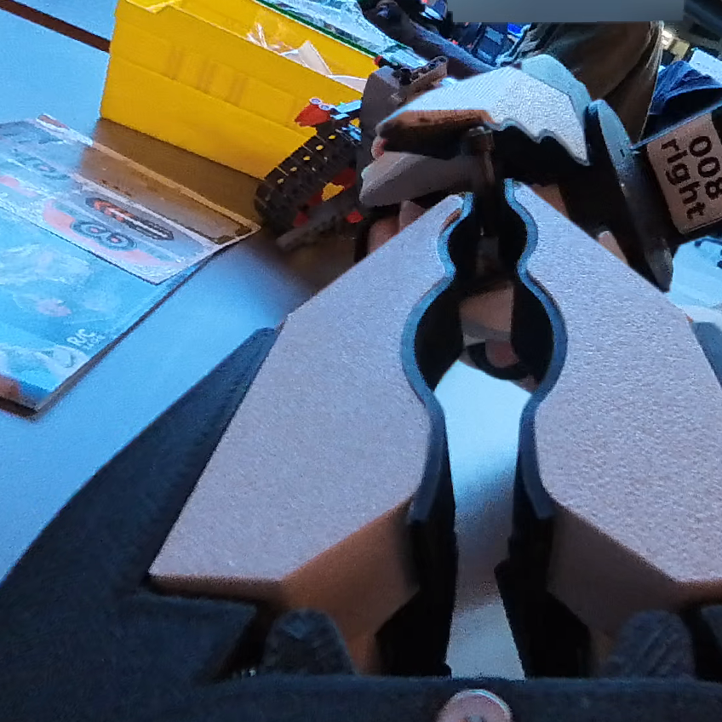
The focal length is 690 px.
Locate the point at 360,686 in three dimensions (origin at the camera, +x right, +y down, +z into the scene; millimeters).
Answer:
(1, 24, 58)

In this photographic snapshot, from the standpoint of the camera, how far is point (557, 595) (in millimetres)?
80

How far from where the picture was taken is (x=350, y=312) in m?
0.100

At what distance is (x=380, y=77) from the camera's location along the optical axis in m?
0.403

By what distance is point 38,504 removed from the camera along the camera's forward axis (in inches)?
10.25

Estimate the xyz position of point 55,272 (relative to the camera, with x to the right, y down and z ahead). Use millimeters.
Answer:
(-140, -47, 362)

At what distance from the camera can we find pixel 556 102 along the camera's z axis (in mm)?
189

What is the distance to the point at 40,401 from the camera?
290mm

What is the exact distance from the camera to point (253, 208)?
519 millimetres

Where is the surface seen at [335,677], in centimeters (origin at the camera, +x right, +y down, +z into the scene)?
(-0.1, 2.5, 6.3)

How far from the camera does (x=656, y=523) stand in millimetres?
68

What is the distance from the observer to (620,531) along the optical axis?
0.222 ft
